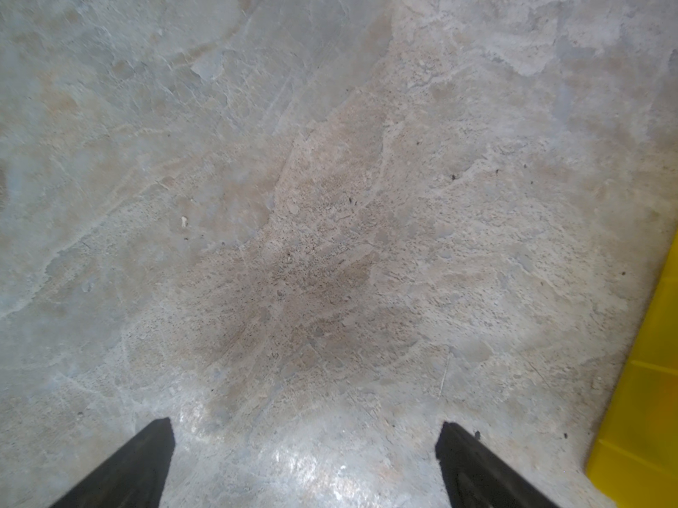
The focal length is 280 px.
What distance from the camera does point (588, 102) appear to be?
0.579 ft

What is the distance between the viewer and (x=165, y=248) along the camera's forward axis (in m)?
0.13

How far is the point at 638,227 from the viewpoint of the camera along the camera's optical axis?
176 millimetres

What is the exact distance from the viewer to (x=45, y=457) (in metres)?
0.12

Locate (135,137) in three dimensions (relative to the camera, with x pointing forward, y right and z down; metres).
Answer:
(0.135, -0.103, -0.055)

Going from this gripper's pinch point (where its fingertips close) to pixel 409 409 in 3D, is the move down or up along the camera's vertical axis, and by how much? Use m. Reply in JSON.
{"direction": "down", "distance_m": 0.021}

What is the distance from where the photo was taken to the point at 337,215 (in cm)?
14.8

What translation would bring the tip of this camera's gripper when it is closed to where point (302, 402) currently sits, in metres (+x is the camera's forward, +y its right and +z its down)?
(0.046, -0.009, 0.016)

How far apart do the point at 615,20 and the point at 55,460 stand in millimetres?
367

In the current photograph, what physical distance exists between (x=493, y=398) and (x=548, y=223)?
0.305 ft

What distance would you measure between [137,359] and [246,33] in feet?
0.54

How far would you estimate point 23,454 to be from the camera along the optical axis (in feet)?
0.38

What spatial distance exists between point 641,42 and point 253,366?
0.903 feet

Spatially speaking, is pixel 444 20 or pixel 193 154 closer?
pixel 193 154

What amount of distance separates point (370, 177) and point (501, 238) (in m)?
0.08

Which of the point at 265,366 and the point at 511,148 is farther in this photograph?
the point at 511,148

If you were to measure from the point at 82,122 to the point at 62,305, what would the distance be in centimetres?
8.5

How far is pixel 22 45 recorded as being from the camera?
5.10 inches

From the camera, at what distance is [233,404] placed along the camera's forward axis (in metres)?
0.13

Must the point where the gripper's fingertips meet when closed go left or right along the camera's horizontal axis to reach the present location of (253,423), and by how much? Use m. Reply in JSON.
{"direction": "left", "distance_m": 0.032}

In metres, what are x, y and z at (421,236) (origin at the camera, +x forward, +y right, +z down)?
(0.155, 0.042, -0.008)

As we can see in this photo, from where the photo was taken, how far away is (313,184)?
5.81 inches

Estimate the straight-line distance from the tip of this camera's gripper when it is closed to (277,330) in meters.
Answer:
0.05

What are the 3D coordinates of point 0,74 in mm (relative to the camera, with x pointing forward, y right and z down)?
(127, -168, -84)

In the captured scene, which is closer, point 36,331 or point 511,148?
point 36,331
